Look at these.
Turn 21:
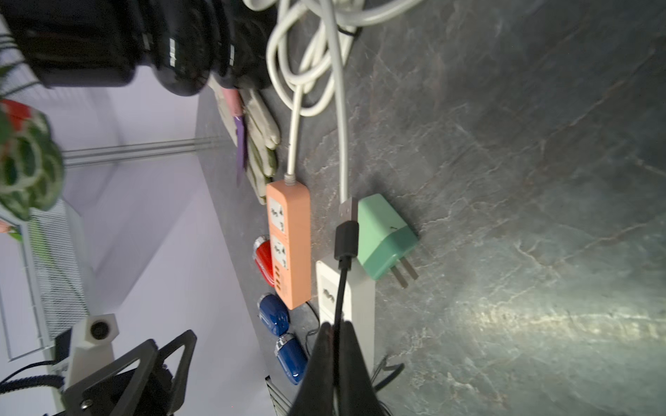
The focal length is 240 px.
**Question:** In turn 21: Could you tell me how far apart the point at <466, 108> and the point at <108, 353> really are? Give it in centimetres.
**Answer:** They're about 40.1 centimetres apart.

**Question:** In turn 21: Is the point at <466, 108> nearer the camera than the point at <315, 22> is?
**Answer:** yes

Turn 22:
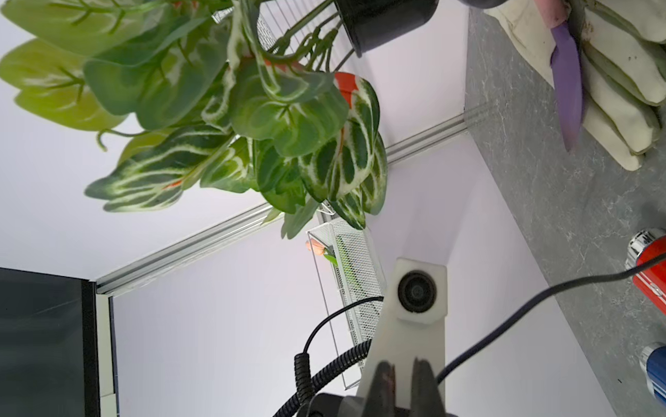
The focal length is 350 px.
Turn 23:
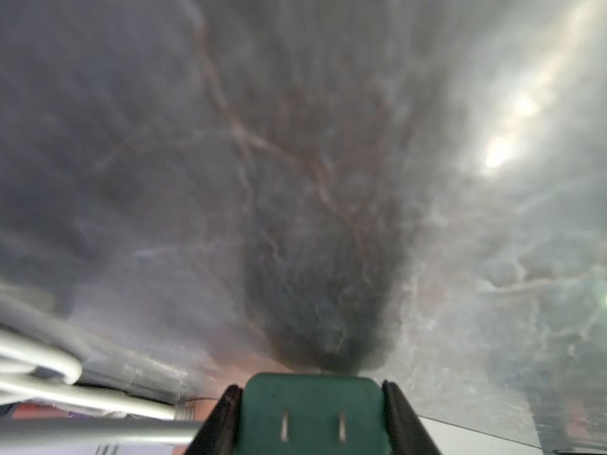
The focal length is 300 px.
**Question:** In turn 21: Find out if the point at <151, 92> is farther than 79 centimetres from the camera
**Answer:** no

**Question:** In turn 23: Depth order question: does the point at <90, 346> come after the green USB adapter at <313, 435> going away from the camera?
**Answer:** yes

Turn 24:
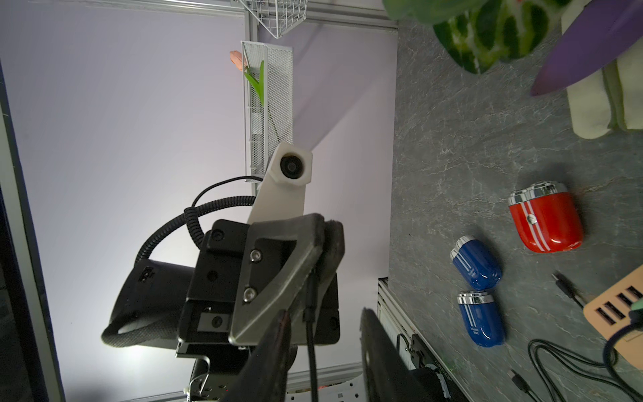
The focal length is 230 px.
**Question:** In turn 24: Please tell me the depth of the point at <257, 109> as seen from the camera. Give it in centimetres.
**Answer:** Estimated at 57.7 centimetres.

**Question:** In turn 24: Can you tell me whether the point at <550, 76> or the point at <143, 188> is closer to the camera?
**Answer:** The point at <550, 76> is nearer the lens.

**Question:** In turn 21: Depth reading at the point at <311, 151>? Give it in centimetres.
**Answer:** It's roughly 24.4 centimetres from the lens.

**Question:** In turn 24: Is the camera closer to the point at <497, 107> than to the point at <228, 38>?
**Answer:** yes

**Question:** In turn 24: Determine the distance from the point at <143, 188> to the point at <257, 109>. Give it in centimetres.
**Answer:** Roughly 36.2 centimetres.

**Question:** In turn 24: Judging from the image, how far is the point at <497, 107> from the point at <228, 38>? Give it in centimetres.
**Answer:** Best guess: 60.7 centimetres.

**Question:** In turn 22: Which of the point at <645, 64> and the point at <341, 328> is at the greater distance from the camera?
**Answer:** The point at <341, 328> lies farther out.

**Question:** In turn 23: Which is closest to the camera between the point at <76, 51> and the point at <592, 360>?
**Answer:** Closer: the point at <76, 51>

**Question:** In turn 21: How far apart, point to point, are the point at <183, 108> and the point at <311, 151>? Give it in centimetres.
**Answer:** My estimate is 54.9 centimetres.

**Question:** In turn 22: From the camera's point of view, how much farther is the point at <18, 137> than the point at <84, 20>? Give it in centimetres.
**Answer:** Just about 39.9 centimetres.

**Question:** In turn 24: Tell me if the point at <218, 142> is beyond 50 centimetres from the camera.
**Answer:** yes

